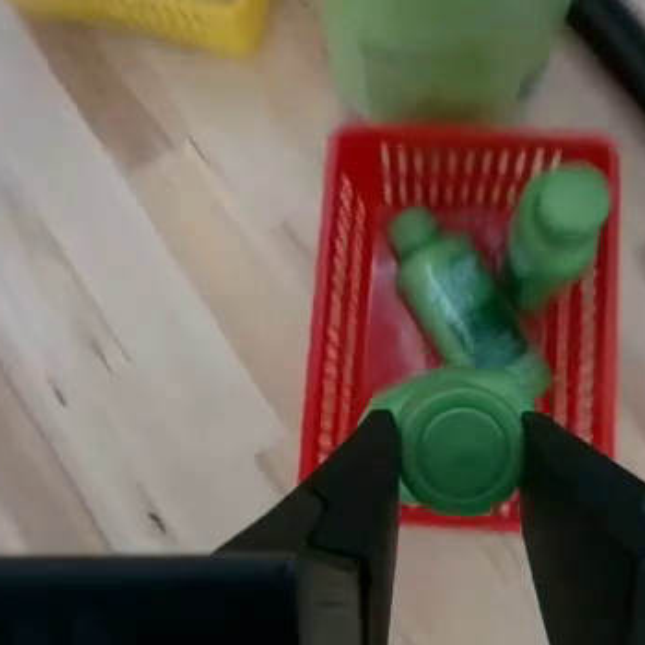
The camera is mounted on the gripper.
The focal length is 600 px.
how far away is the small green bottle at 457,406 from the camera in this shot 9.7 cm
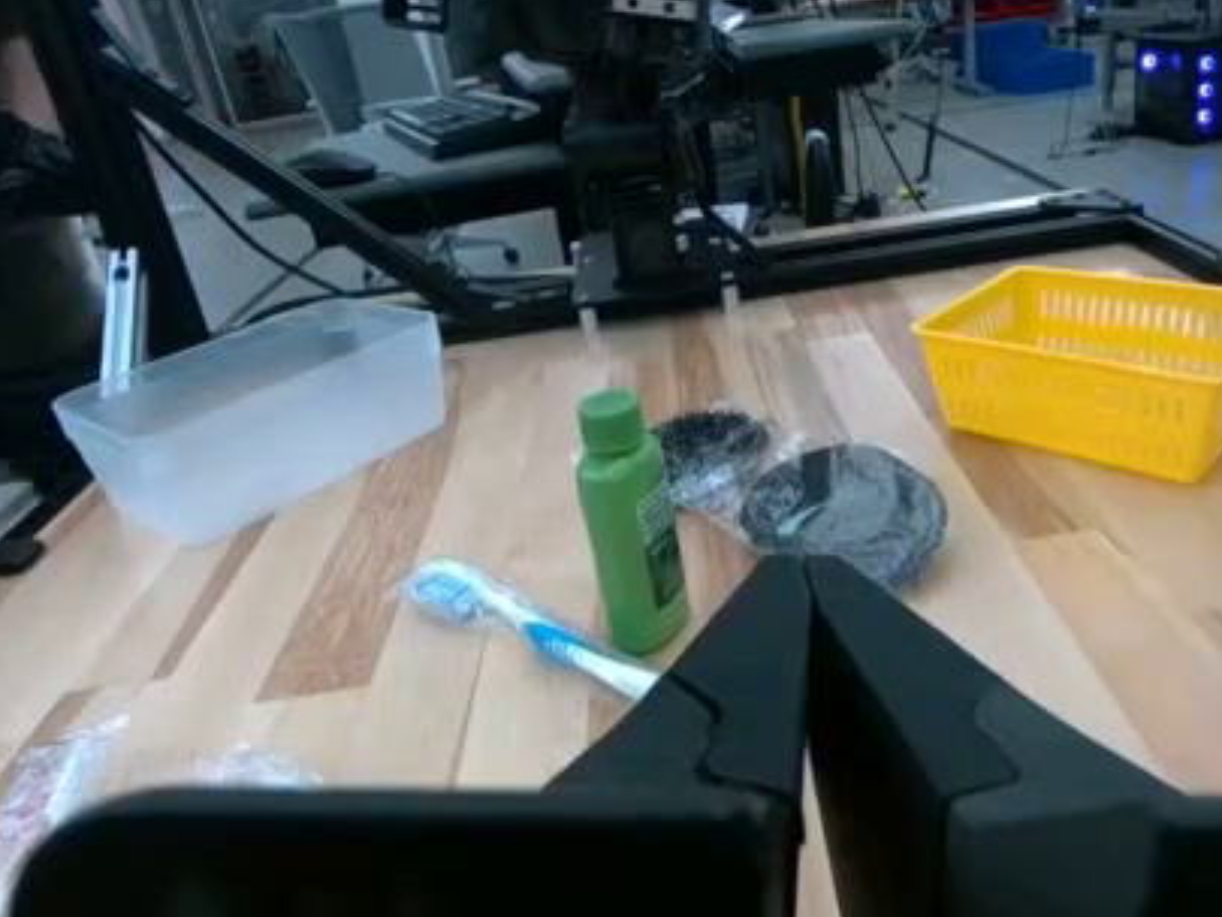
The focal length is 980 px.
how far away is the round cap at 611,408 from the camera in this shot 34.4 cm
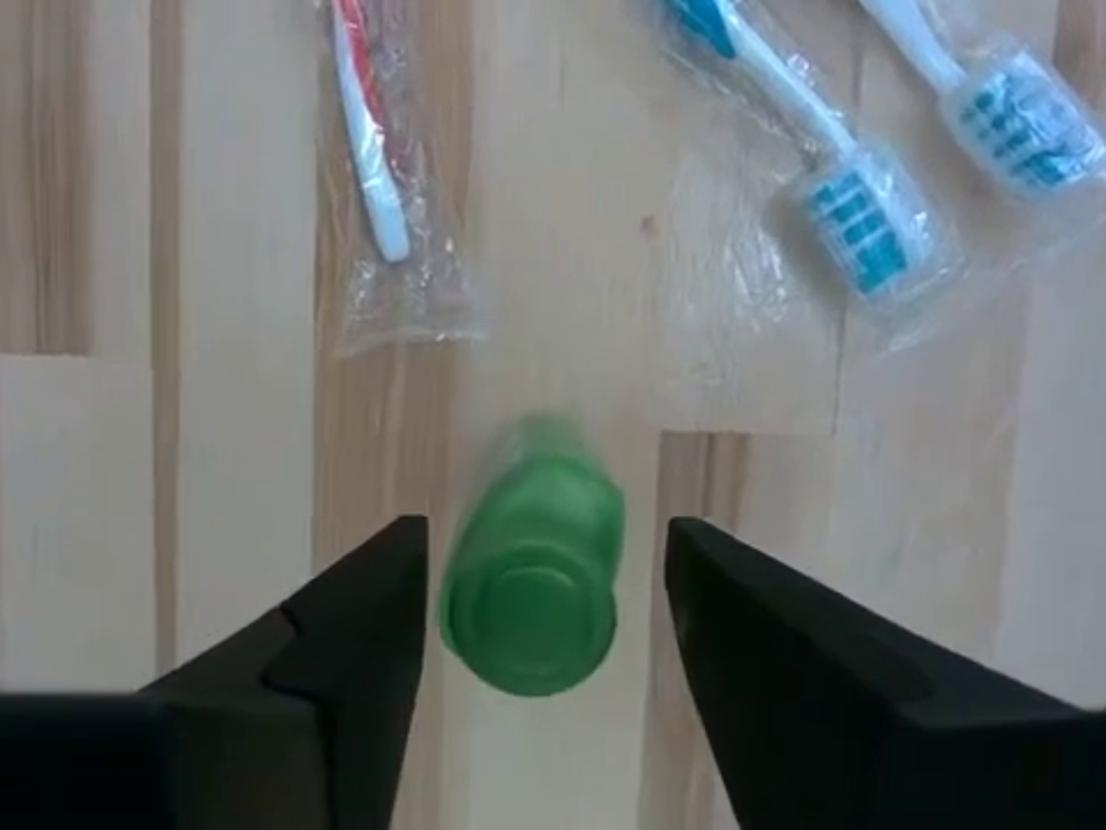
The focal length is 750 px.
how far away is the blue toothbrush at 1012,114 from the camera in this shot 16.5 cm
